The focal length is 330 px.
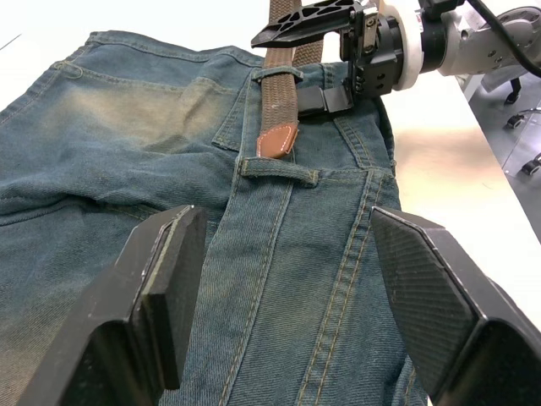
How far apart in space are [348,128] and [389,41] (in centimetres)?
7.5

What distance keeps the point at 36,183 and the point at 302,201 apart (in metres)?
0.194

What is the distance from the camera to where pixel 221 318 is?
18.9 cm

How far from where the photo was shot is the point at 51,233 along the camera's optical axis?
0.744ft

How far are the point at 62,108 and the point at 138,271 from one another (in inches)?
12.87

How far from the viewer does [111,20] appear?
0.494 meters

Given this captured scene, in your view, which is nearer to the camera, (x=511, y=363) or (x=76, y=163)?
(x=511, y=363)

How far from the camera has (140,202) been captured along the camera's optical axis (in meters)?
0.240

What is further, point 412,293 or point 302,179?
point 302,179

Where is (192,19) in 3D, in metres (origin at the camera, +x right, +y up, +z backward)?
(-0.115, 0.270, -0.491)

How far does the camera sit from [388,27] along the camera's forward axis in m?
0.242

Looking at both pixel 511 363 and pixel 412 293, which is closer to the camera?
pixel 511 363

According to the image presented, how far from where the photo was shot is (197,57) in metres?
0.387

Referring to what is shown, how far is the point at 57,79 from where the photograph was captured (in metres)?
0.338

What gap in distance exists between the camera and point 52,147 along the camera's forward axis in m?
0.285

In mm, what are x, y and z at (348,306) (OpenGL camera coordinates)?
(47, -62, -197)

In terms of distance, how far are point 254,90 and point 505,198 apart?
240 mm

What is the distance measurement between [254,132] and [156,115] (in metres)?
0.101

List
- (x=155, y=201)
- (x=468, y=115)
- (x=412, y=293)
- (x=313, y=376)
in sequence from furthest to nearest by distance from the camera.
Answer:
(x=468, y=115) → (x=155, y=201) → (x=313, y=376) → (x=412, y=293)

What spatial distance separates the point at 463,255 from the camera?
0.067m

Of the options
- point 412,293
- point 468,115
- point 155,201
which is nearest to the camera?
point 412,293

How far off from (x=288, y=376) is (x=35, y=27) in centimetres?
54.0

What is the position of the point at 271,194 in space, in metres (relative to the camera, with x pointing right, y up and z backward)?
(0.001, 0.006, -0.246)
